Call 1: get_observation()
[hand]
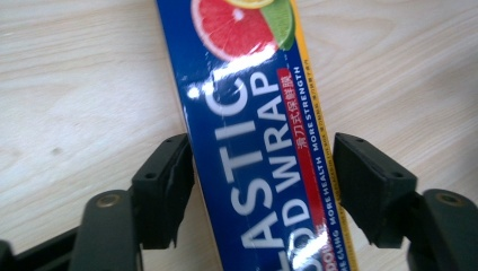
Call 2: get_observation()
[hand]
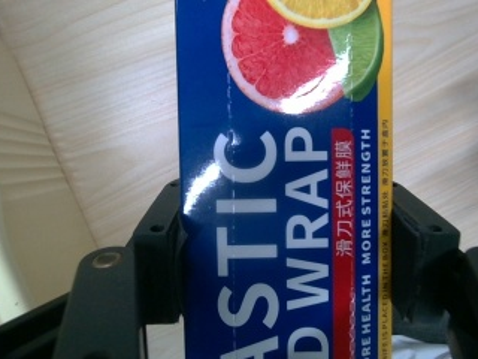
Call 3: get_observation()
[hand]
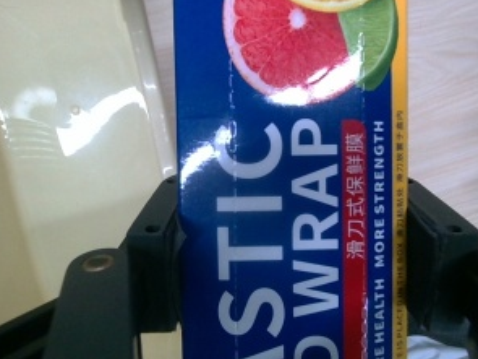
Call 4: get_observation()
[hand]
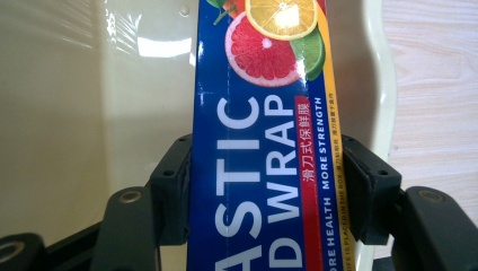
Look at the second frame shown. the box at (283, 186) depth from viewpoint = 3.2 inches
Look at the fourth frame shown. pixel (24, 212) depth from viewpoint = 4.5 inches
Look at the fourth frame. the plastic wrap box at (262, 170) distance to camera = 3.2 inches
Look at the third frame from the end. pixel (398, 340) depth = 17.1 inches
